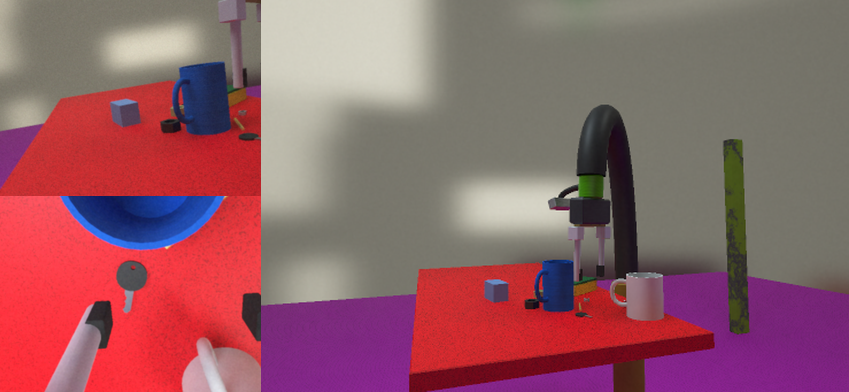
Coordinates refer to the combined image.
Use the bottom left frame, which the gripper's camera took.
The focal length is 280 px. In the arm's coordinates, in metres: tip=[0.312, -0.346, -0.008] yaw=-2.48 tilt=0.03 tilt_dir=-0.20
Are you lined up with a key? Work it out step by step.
Key: pixel (131, 280)
Where the gripper would land: (171, 273)
Gap right in the image ≈ -0.034 m
Gap up in the image ≈ -0.003 m
Image right, in the arm's axes = (cos(yaw), sin(yaw)) = (cos(-2.48), sin(-2.48)) = (-0.789, -0.614)
Image up, in the arm's axes = (-sin(yaw), cos(yaw)) = (0.614, -0.789)
Move = gap right × image right + gap up × image up = -0.034 × (-0.789, -0.614) + (-0.003) × (0.614, -0.789) = (0.025, 0.023) m
Target = tip + move = (0.312, -0.346) + (0.025, 0.023) = (0.337, -0.323) m
Length of the move = √(0.025² + 0.023²) = 0.034 m
Lined up (within 0.02 m)? 0.034 ≥ 0.02, so no
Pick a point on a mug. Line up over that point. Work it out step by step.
Mug: pixel (234, 376)
Where the gripper would land: (171, 273)
Gap right in the image ≈ 0.044 m
Gap up in the image ≈ -0.072 m
Image right, in the arm's axes = (cos(yaw), sin(yaw)) = (cos(-2.48), sin(-2.48)) = (-0.789, -0.614)
Image up, in the arm's axes = (-sin(yaw), cos(yaw)) = (0.614, -0.789)
Move = gap right × image right + gap up × image up = 0.044 × (-0.789, -0.614) + (-0.072) × (0.614, -0.789) = (-0.079, 0.030) m
Target = tip + move = (0.312, -0.346) + (-0.079, 0.030) = (0.233, -0.316) m
Length of the move = √((-0.079)² + 0.030²) = 0.085 m
Lined up before moving (within 0.02 m)? 0.085 ≥ 0.02, so no
